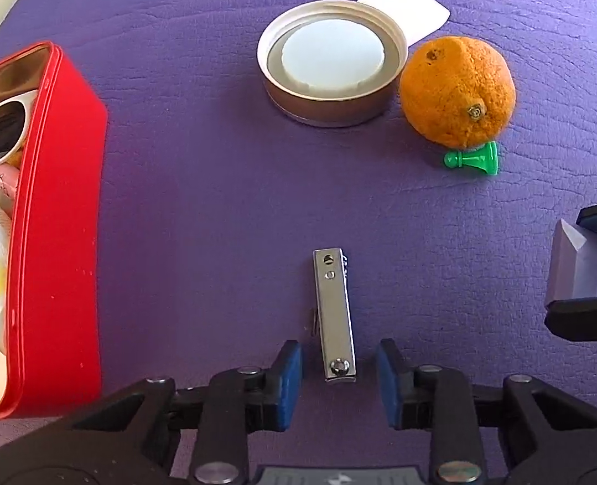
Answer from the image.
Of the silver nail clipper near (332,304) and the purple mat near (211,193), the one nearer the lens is the silver nail clipper.
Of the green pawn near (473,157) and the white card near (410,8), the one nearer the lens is the green pawn.
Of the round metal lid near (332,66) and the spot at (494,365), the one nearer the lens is the spot at (494,365).
